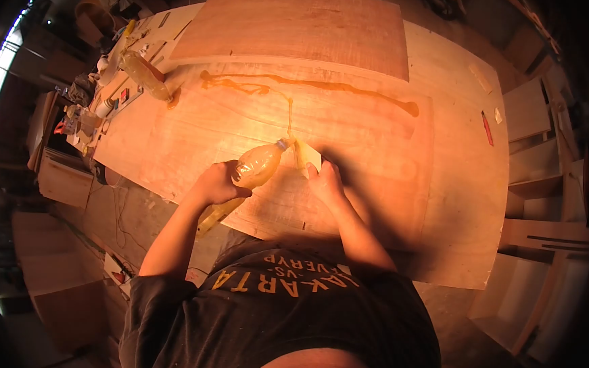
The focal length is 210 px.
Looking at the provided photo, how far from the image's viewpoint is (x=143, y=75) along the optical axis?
620mm

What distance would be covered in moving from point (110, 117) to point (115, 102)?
97 mm

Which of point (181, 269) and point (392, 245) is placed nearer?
point (181, 269)

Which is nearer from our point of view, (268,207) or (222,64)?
(268,207)

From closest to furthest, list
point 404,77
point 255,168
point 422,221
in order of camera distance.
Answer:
point 255,168 < point 422,221 < point 404,77

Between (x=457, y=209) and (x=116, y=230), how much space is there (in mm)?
2958

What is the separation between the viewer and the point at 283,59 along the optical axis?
0.757 m

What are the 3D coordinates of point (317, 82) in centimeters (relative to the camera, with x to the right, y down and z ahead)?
(9.0, -38.4, 72.2)

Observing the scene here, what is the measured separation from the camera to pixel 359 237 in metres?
0.432

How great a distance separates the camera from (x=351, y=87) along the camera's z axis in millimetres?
707

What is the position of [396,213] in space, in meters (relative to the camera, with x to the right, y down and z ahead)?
(0.346, 0.100, 0.640)

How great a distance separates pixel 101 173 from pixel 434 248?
2.507m

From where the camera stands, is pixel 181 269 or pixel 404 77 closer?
pixel 181 269

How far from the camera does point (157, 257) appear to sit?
30.7 centimetres

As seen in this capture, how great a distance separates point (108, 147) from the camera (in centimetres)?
84.7

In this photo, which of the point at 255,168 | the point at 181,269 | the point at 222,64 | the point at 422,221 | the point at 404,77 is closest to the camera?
the point at 181,269

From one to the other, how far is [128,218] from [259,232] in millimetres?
1970

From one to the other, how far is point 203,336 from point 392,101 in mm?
848

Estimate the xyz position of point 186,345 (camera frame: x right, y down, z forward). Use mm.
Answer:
(-107, 167, 143)

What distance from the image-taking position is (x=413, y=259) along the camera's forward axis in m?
0.623

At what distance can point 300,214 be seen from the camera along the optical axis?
683 millimetres

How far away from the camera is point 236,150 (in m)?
0.732

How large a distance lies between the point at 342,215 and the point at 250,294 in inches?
11.05
